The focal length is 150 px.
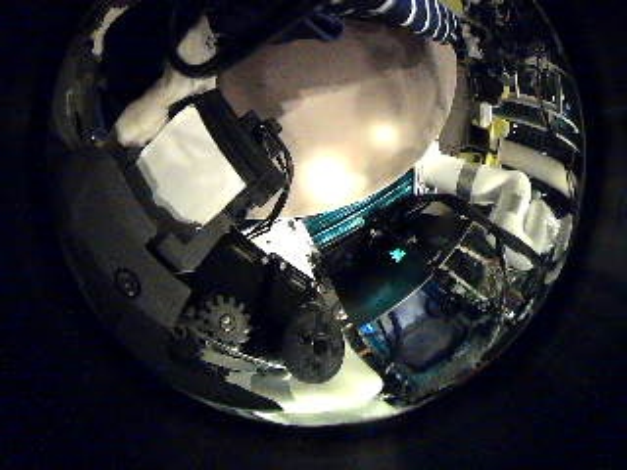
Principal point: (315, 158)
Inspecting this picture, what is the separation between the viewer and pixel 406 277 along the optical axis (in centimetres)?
22.1

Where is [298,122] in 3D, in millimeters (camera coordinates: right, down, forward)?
(-21, -44, 175)

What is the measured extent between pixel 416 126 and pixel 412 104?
4.3 centimetres

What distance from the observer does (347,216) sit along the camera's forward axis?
1.064ft

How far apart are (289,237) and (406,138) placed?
0.290 m

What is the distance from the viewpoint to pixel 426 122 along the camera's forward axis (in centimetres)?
25.7

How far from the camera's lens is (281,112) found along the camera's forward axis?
16.6 centimetres

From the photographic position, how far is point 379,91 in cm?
20.2

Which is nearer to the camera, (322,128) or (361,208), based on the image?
(322,128)

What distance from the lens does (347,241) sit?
0.343 metres

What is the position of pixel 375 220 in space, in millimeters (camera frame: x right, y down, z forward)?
(153, 159, 349)

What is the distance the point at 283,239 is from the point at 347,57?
1.052 feet

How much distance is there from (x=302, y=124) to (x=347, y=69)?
98 mm

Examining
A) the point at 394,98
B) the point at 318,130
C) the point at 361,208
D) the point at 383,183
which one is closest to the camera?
the point at 318,130

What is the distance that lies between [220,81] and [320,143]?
14.2 centimetres

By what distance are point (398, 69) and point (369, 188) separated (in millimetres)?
211

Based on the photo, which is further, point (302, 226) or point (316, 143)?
point (302, 226)

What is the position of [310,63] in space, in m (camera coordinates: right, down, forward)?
(-0.006, -0.116, 0.162)

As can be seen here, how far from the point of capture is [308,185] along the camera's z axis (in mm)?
200

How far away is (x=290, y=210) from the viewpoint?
20.1 centimetres

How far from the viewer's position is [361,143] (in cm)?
21.3

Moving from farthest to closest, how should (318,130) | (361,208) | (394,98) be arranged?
1. (361,208)
2. (394,98)
3. (318,130)
